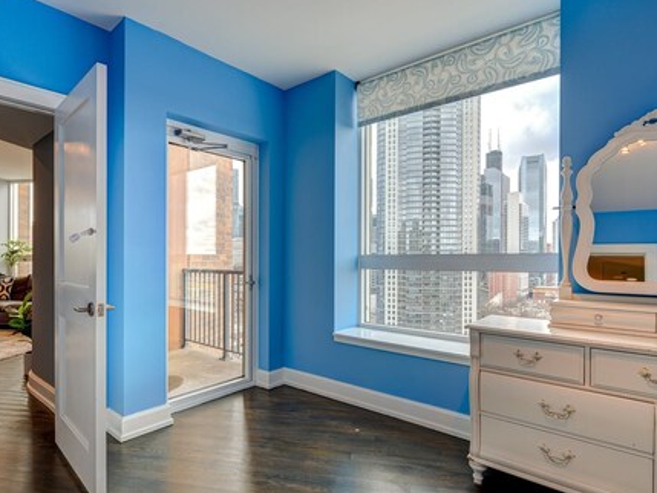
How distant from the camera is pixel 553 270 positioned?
2.56 m

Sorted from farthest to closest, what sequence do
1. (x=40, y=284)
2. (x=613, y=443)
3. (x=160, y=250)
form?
(x=40, y=284)
(x=160, y=250)
(x=613, y=443)

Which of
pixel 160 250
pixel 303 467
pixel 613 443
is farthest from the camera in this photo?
pixel 160 250

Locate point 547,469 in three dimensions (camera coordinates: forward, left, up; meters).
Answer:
(1.87, -0.94, -0.97)

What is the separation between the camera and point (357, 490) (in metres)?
1.95

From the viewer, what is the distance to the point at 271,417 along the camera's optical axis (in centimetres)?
278

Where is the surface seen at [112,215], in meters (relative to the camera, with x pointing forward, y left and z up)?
(2.48, 1.37, 0.20)

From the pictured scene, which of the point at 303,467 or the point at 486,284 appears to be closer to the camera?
the point at 303,467

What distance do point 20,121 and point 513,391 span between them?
11.9ft

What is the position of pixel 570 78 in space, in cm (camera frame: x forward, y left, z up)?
(230, -123, 86)

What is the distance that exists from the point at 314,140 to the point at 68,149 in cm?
183

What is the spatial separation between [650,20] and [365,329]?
7.92ft

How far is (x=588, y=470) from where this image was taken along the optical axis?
1779 millimetres

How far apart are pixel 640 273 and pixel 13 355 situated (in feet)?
17.7

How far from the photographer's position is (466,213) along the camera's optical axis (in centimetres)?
294

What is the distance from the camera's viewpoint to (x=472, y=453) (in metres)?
2.06

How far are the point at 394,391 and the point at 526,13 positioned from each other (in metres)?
2.47

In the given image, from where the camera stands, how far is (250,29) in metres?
2.63

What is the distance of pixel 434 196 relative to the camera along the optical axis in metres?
3.09

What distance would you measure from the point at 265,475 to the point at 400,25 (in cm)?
270

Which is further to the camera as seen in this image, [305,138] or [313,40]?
[305,138]

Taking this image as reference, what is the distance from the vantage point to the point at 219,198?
3329mm

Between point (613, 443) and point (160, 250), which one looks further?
point (160, 250)
